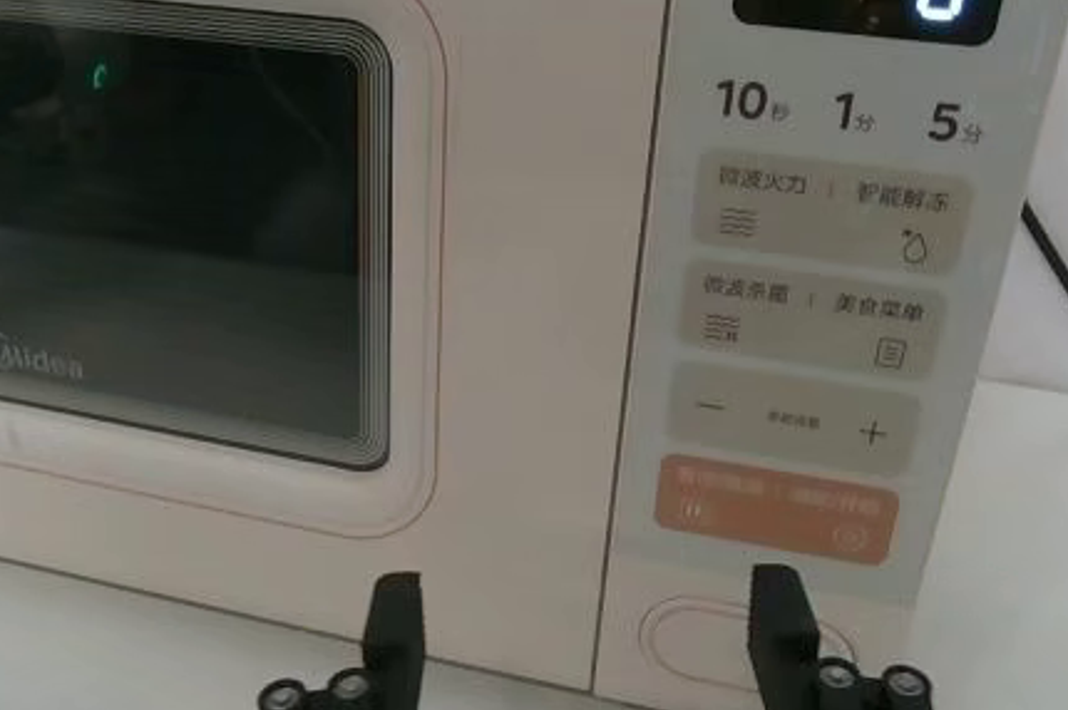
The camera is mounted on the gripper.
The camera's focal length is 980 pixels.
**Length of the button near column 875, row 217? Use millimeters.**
~59 mm

